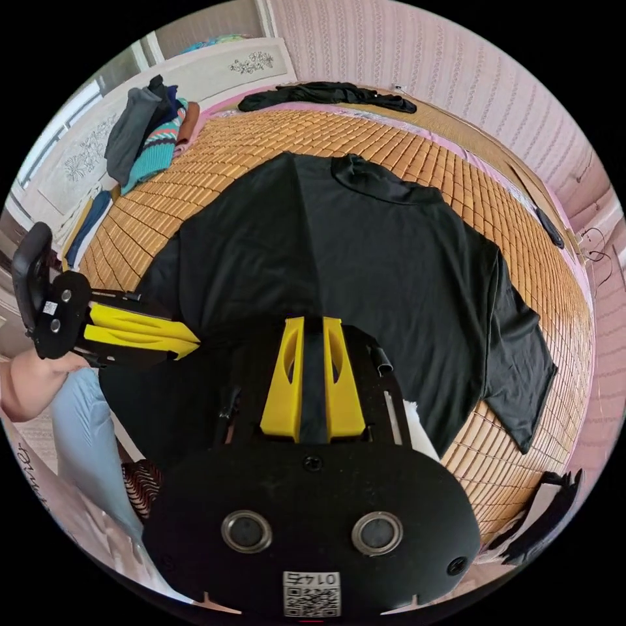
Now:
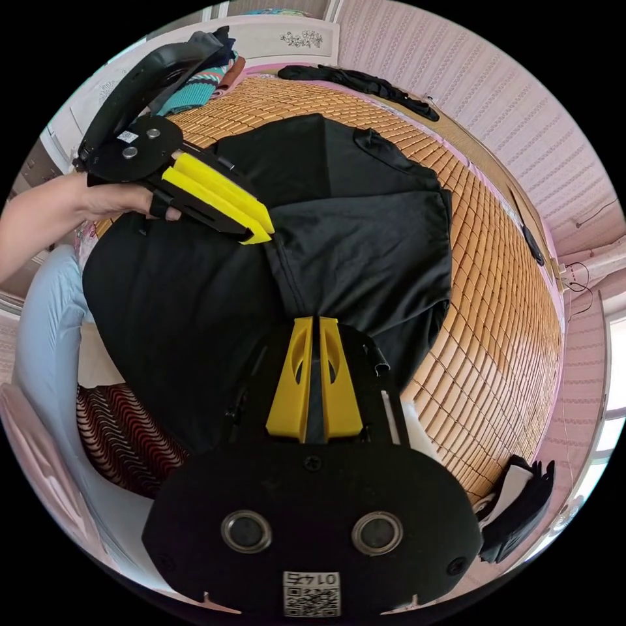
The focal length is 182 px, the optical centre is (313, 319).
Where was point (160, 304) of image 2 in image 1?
[176, 434]
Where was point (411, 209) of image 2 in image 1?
[421, 260]
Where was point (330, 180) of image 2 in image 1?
[315, 251]
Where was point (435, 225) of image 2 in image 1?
[453, 273]
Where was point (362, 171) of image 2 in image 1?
[353, 220]
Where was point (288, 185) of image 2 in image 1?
[266, 275]
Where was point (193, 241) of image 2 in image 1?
[184, 372]
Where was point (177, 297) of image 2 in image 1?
[187, 429]
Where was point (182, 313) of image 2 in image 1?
[197, 444]
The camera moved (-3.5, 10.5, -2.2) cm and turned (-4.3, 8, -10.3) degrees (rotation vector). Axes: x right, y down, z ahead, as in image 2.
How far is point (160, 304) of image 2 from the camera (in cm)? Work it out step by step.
In image 1: (176, 434)
Lens distortion: too large to triangulate
Depth ≈ 15.6 cm
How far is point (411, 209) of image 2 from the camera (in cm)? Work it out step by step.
In image 1: (421, 260)
Lens distortion: too large to triangulate
Depth ≈ 22.8 cm
